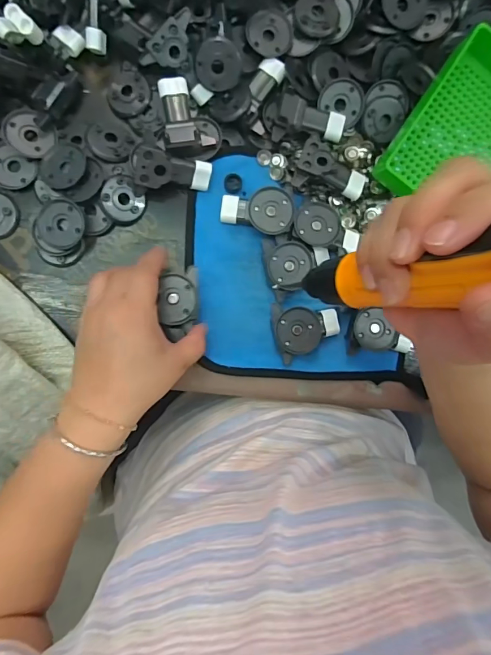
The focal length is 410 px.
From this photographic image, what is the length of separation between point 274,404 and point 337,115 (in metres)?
0.276

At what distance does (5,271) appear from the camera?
0.375 meters

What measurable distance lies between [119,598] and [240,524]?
0.081 m

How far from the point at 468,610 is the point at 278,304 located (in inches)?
9.90

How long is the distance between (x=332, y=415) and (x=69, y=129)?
35.9cm

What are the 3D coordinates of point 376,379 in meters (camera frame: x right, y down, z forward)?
(0.128, 0.050, 0.399)

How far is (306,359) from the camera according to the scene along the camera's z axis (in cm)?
38.7

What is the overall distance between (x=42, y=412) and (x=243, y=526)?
0.709 feet

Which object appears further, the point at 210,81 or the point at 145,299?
the point at 210,81

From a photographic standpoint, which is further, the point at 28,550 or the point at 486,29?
the point at 486,29

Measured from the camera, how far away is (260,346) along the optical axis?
0.383 m

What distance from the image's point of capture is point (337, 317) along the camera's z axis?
391 millimetres

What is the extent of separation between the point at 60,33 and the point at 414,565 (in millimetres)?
484

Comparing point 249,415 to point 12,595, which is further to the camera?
point 249,415

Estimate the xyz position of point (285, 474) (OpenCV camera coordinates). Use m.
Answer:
(0.029, 0.107, 0.298)

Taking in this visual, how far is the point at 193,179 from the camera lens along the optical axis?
0.371 m

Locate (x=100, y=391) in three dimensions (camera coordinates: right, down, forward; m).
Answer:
(-0.101, 0.045, 0.287)

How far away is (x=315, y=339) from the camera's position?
376 mm

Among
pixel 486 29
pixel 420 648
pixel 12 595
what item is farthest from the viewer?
pixel 486 29

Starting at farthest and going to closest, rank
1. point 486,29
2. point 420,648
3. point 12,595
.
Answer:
point 486,29 → point 12,595 → point 420,648

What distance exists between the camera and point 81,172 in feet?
1.177

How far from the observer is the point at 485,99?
0.379 meters

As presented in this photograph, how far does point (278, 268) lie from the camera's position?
36.8 centimetres
